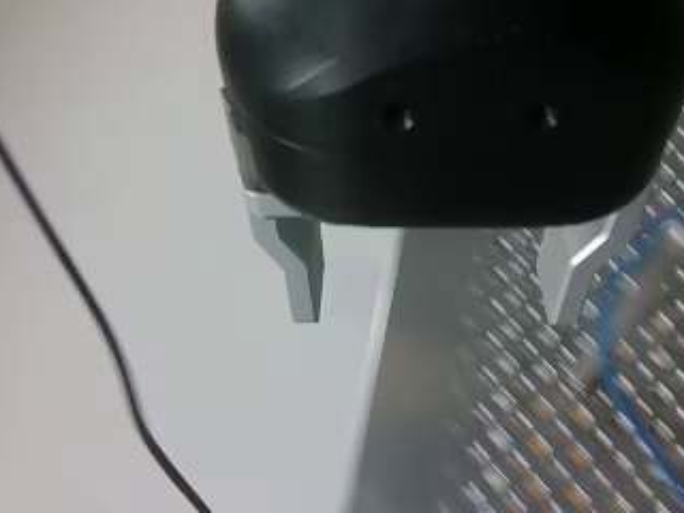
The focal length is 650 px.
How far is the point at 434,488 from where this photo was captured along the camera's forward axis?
325mm

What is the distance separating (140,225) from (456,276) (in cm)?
19.8

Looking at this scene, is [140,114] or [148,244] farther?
[140,114]

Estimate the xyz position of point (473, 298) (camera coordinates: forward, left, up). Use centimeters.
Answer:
(36.9, -7.6, -2.4)

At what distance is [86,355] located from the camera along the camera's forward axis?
379mm

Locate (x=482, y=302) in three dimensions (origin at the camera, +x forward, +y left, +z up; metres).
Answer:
(0.367, -0.080, -0.026)

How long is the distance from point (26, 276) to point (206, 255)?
10.9 centimetres

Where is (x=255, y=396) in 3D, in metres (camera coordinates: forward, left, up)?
(0.357, 0.047, -0.077)

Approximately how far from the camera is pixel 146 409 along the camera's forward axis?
1.185 ft

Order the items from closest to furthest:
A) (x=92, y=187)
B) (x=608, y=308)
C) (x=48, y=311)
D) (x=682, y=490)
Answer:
(x=682, y=490) < (x=608, y=308) < (x=48, y=311) < (x=92, y=187)

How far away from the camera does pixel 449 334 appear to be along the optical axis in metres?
0.360

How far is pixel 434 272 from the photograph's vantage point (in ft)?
1.242

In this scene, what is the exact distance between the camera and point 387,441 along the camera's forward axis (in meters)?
0.338

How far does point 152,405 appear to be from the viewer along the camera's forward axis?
361mm

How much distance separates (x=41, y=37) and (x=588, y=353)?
436 mm

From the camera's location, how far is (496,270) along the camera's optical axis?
1.231 feet

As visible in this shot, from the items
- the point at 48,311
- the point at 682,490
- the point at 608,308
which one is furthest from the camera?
the point at 48,311

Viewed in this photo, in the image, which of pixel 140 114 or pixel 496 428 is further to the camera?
pixel 140 114

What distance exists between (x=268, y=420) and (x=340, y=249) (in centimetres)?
10.9

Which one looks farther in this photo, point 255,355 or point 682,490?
point 255,355

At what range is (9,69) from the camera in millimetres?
482

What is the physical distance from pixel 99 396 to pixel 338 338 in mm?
136

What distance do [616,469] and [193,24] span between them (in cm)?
40.6
